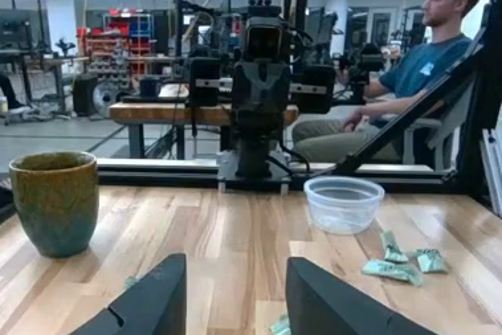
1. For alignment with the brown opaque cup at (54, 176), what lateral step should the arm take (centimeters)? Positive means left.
17.7
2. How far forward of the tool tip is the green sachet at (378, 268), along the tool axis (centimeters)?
34.1
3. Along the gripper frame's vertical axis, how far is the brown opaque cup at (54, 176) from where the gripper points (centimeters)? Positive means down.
7.8
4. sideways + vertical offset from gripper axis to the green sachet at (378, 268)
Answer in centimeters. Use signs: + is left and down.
-18.9, 18.1
